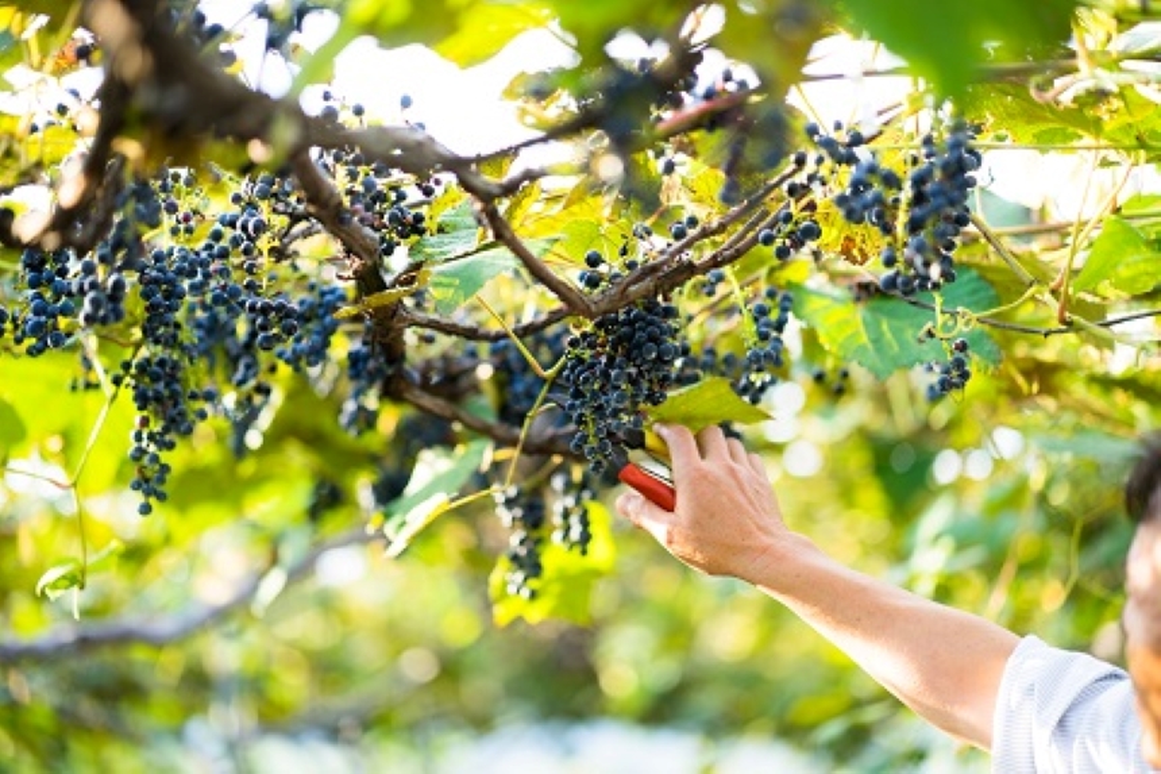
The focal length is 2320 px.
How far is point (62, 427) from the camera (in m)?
2.298
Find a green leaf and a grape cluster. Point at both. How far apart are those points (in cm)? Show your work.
Green leaf: at (891, 324), depth ≈ 213.4 cm
Grape cluster: at (906, 201), depth ≈ 156.2 cm
Difference across the image ≈ 9.5 cm
Depth difference = 213.4 - 156.2 = 57.2 cm
Total distance = √(difference across the image² + depth difference²) = √(9.5² + 57.2²) = 58.0 cm
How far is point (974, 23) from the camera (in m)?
1.170
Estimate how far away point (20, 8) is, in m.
1.625
